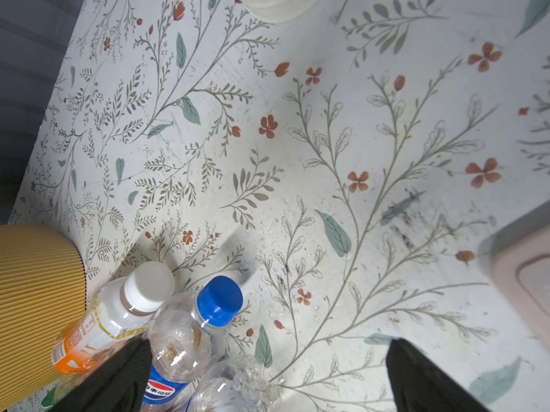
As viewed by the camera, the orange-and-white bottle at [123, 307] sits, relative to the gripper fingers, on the left.
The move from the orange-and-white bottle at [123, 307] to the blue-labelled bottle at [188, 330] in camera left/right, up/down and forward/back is 7 cm to the right, 0 cm down and 3 cm back.
